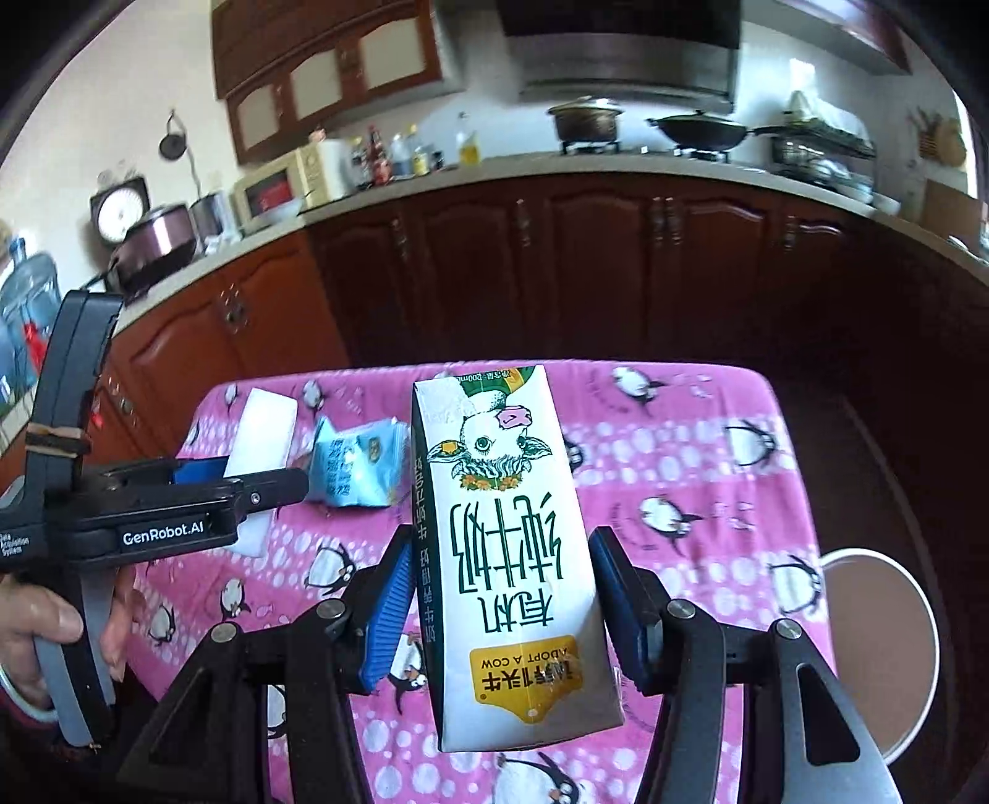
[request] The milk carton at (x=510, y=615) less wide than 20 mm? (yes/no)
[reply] No
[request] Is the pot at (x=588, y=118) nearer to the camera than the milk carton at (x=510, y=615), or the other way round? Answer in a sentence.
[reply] Pretty sure it's the milk carton.
